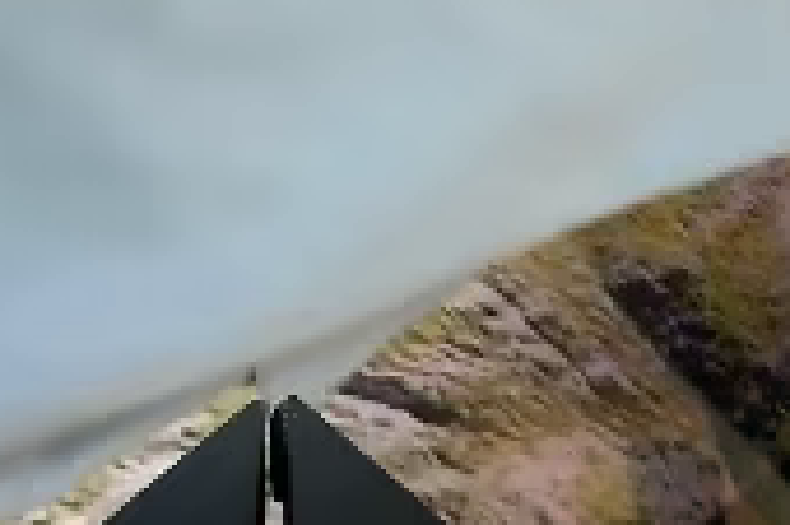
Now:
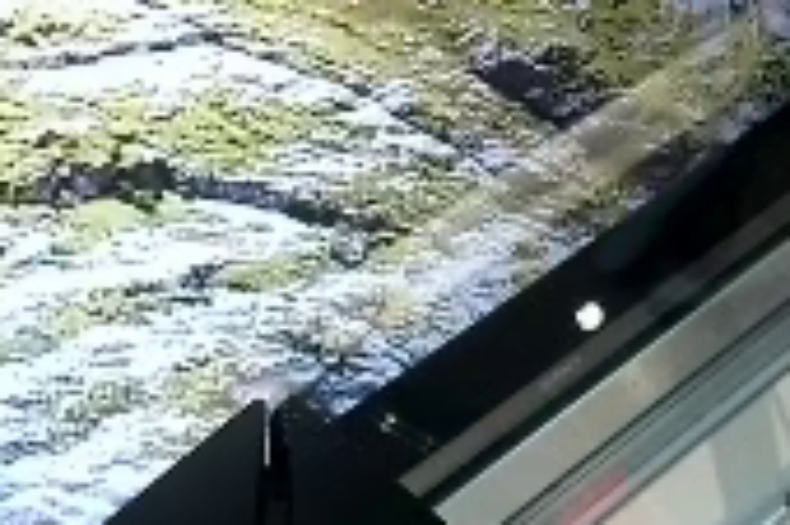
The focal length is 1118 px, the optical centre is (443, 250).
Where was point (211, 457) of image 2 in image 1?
on the gripper
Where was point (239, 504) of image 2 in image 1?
on the gripper
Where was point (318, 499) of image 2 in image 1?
on the gripper
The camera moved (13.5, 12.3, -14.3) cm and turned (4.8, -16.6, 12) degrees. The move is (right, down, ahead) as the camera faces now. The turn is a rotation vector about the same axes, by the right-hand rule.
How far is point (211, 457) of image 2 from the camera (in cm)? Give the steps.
In image 1: it moves with the camera, so can't triangulate
Depth by eye ~ 13.8 cm
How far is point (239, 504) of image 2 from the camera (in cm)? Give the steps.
In image 1: it moves with the camera, so can't triangulate
Depth by eye ~ 12.3 cm
